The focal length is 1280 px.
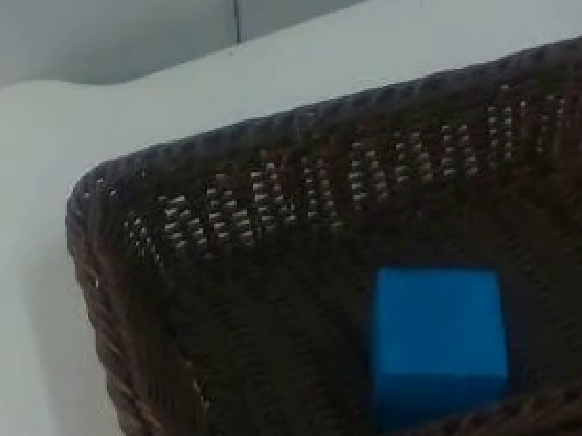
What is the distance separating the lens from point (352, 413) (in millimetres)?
548

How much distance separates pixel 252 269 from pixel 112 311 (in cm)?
10.3

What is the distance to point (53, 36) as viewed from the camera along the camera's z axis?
0.720 metres

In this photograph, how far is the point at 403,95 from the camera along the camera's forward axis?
0.605 m

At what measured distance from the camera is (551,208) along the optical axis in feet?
2.060

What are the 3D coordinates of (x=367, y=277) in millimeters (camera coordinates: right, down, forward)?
(36, 28, 602)

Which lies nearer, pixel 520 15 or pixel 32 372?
pixel 32 372

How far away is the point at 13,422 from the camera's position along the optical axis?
1.859 ft

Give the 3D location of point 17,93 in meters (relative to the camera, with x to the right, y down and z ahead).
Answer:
(-0.154, -0.070, 0.721)

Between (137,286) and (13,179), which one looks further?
(13,179)

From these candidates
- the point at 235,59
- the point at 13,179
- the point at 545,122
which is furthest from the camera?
the point at 235,59

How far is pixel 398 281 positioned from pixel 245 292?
95 mm

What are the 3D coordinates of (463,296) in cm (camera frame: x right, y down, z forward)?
(7.0, 3.2, 52.5)

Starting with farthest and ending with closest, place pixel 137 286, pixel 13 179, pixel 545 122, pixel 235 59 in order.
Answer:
1. pixel 235 59
2. pixel 13 179
3. pixel 545 122
4. pixel 137 286

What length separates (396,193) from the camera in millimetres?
623

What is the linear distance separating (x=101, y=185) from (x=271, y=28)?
255 millimetres

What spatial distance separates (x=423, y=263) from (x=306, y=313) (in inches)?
2.45

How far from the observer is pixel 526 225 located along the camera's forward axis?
0.621 metres

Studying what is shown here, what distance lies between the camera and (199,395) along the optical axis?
0.556m

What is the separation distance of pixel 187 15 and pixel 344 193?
197 mm

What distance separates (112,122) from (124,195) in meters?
0.135

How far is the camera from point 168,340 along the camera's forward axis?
1.873ft
